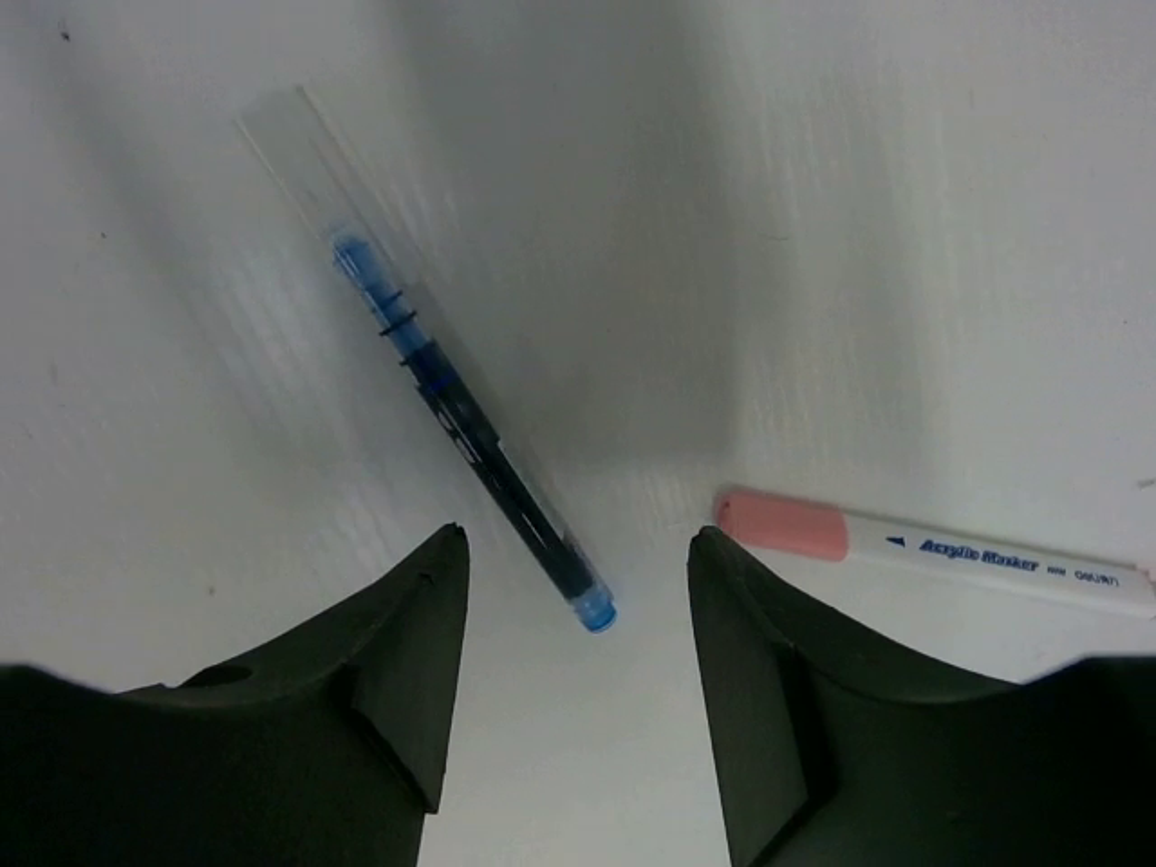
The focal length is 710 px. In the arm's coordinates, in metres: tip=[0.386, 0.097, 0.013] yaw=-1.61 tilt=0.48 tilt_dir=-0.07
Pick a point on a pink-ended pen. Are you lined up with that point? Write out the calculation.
Pink-ended pen: pixel (755, 519)
Where the gripper would land: (576, 485)
Gap right in the picture ≈ 0.044 m
Gap up in the picture ≈ -0.008 m
Picture right, in the arm's axes = (cos(yaw), sin(yaw)) = (cos(-1.61), sin(-1.61)) = (-0.039, -0.999)
Picture up, in the arm's axes = (-sin(yaw), cos(yaw)) = (0.999, -0.039)
Move = gap right * picture right + gap up * picture up = 0.044 * (-0.039, -0.999) + (-0.008) * (0.999, -0.039) = (-0.010, -0.044) m
Target = tip + move = (0.386, 0.097) + (-0.010, -0.044) = (0.376, 0.053) m
Distance to move = sqrt((-0.010)^2 + (-0.044)^2) = 0.045 m
Lined up (within 0.02 m)? 0.045 >= 0.02, so no
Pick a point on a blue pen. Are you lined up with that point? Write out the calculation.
Blue pen: pixel (443, 389)
Where the gripper would land: (576, 485)
Gap right in the picture ≈ -0.030 m
Gap up in the picture ≈ 0.027 m
Picture right, in the arm's axes = (cos(yaw), sin(yaw)) = (cos(-1.61), sin(-1.61)) = (-0.039, -0.999)
Picture up, in the arm's axes = (-sin(yaw), cos(yaw)) = (0.999, -0.039)
Move = gap right * picture right + gap up * picture up = -0.030 * (-0.039, -0.999) + 0.027 * (0.999, -0.039) = (0.028, 0.029) m
Target = tip + move = (0.386, 0.097) + (0.028, 0.029) = (0.414, 0.126) m
Distance to move = sqrt(0.028^2 + 0.029^2) = 0.040 m
Lined up (within 0.02 m)? 0.040 >= 0.02, so no
